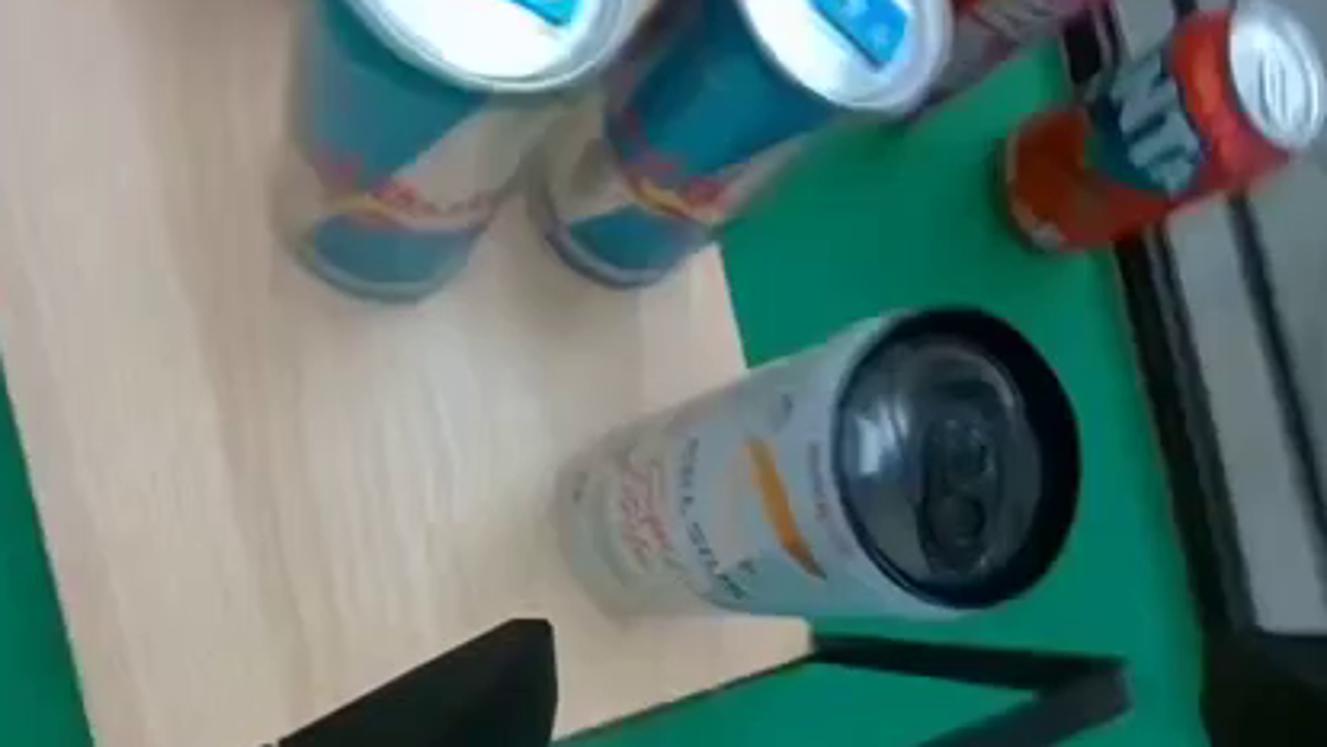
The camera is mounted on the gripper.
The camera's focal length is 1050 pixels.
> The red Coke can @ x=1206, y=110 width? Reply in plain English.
About 6.0 cm across.
